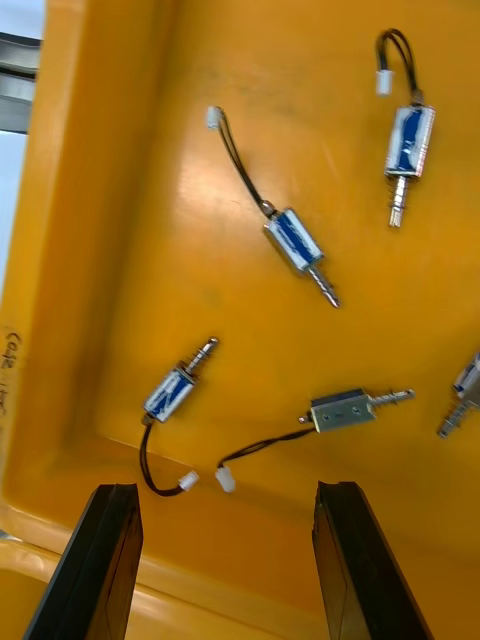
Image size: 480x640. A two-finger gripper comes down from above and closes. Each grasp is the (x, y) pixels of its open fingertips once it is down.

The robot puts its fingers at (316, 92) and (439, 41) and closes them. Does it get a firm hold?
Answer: Yes

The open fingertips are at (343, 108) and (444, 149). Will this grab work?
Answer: Yes

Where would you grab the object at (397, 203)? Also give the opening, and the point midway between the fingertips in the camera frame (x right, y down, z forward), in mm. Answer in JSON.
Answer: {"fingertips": [[344, 142], [457, 110]], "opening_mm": 50, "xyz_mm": [77, -83, 177]}

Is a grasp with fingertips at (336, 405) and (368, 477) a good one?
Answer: No

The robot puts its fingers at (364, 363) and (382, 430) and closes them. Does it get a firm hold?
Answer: Yes

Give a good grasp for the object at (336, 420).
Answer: [[350, 367], [369, 432]]

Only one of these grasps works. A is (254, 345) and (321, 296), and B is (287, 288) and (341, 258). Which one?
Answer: B

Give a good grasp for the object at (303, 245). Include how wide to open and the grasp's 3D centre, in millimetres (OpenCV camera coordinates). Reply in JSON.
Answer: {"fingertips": [[269, 275], [334, 231]], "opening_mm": 38, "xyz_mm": [36, -28, 197]}

